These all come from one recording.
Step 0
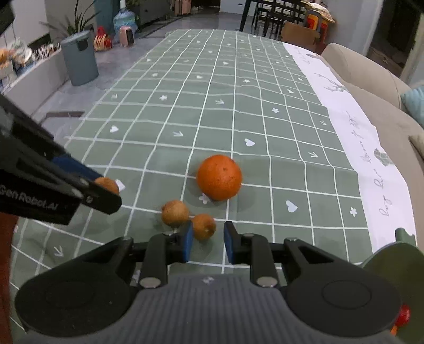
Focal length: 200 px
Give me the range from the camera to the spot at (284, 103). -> About 338 mm
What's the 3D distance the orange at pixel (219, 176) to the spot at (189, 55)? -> About 425 mm
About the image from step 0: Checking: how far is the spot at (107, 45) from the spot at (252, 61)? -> About 2079 mm
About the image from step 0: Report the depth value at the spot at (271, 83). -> About 386 mm
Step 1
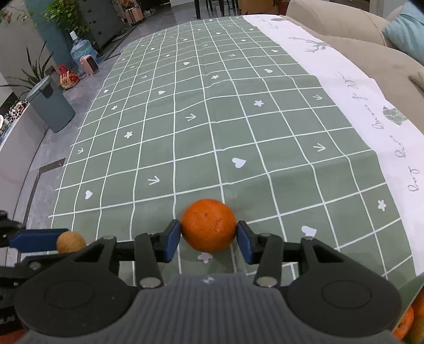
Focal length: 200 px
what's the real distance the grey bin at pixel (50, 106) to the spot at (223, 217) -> About 1509 mm
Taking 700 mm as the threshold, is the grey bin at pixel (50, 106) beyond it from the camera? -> Yes
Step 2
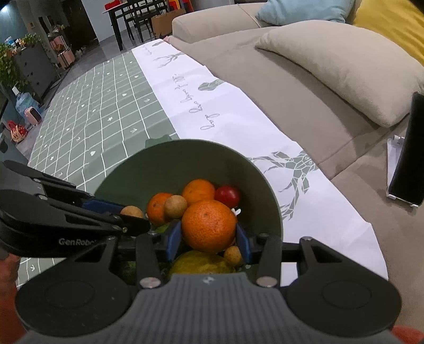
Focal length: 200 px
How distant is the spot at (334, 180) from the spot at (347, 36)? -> About 382 mm
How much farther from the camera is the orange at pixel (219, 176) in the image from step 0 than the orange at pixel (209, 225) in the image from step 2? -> 56 mm
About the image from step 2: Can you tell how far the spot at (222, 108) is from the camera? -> About 356 mm
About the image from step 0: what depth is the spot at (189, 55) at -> About 455 mm
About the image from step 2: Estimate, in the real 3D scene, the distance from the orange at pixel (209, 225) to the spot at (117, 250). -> About 67 mm
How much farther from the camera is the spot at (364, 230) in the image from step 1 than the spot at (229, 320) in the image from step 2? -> 108 mm
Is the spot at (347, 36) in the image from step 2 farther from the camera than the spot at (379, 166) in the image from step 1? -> Yes
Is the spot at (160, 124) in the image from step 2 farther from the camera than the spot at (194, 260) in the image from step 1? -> Yes
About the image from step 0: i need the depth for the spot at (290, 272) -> About 72 mm
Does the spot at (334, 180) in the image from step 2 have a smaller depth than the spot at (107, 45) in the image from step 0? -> Yes
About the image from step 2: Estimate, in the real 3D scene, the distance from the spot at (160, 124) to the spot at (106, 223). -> About 279 mm
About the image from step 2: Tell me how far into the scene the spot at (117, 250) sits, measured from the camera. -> About 79 mm
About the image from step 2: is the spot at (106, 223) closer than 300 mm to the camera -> Yes
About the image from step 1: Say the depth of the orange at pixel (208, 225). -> About 131 mm
